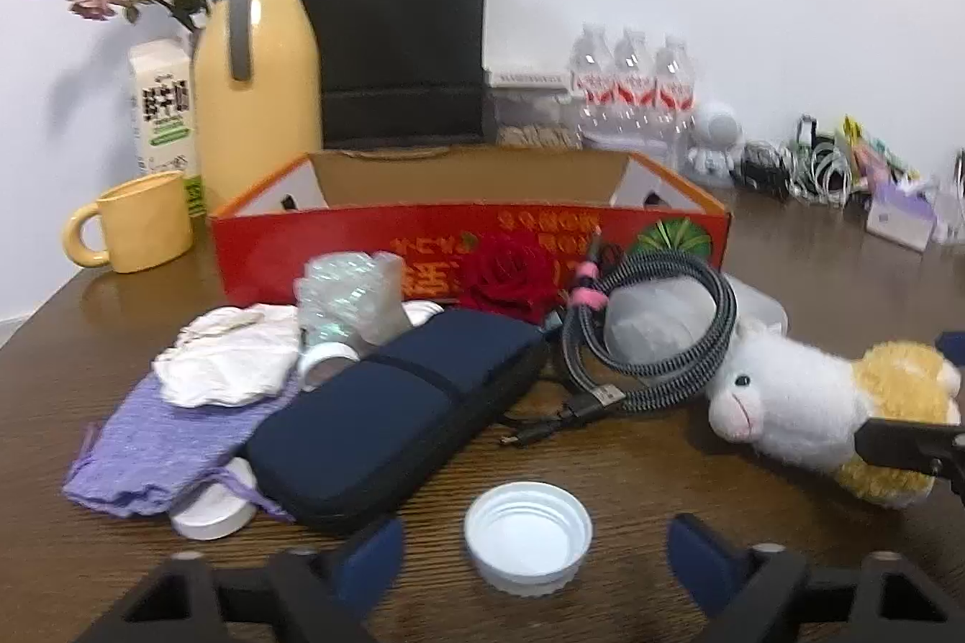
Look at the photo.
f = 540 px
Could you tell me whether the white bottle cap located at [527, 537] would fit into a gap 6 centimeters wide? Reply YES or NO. YES
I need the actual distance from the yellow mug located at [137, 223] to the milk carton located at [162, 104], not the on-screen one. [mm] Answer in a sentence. The distance of the yellow mug located at [137, 223] from the milk carton located at [162, 104] is about 201 millimeters.
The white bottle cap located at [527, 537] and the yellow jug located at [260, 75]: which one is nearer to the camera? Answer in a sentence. Of the yellow jug located at [260, 75] and the white bottle cap located at [527, 537], the one nearer the lens is the white bottle cap.
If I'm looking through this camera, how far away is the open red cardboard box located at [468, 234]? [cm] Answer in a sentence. The range from the camera to the open red cardboard box located at [468, 234] is 30.3 centimeters.
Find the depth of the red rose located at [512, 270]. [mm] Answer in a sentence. Along the camera's viewing axis, the red rose located at [512, 270] is 289 millimeters out.
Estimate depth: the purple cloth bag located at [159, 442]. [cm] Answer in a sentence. The distance between the lens and the purple cloth bag located at [159, 442] is 19.5 centimeters.
